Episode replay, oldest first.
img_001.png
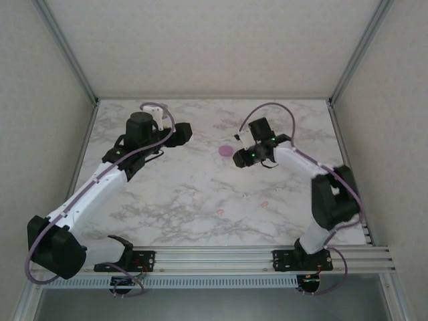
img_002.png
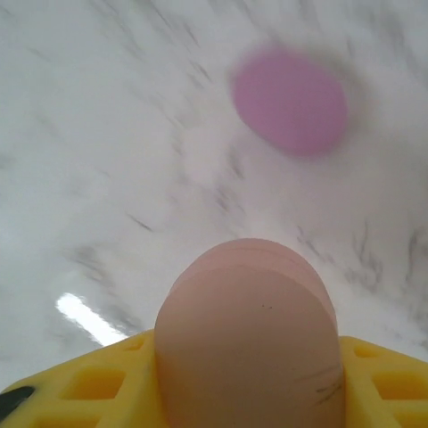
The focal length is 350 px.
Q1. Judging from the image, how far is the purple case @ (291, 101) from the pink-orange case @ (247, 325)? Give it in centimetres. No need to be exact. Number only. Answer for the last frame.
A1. 12

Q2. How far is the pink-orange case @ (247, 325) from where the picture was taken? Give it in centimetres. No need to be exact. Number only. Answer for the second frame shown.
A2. 7

